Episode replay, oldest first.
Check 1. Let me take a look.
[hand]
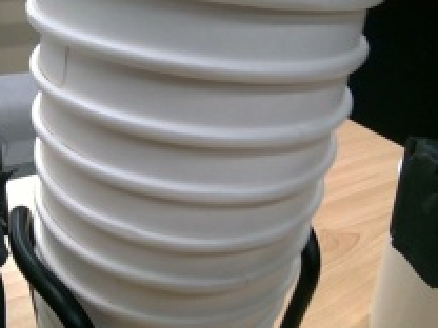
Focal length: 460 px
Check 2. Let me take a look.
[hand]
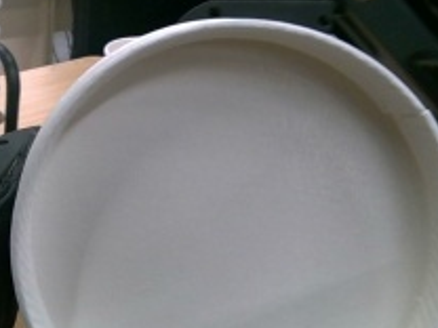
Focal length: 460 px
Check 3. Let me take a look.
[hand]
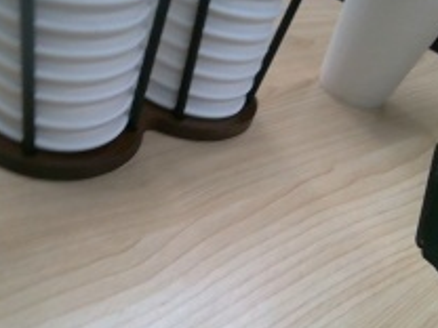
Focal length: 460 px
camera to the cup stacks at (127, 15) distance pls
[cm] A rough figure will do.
Measured from the camera, the cup stacks at (127, 15) are 20 cm away.
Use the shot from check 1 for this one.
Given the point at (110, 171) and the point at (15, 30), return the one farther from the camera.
Given the point at (110, 171) and the point at (15, 30), the farther one from the lens is the point at (15, 30).
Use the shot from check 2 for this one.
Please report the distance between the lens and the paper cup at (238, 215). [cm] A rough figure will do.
In camera coordinates, the paper cup at (238, 215) has a depth of 8 cm.
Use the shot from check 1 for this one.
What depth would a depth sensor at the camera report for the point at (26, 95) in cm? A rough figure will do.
The z-distance from the camera to the point at (26, 95) is 200 cm.
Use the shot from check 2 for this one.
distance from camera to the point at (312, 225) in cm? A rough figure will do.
The camera's distance to the point at (312, 225) comes out to 9 cm.
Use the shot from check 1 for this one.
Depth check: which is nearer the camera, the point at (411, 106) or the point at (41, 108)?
Looking at the point at (411, 106) and the point at (41, 108), the camera sits closer to the point at (41, 108).
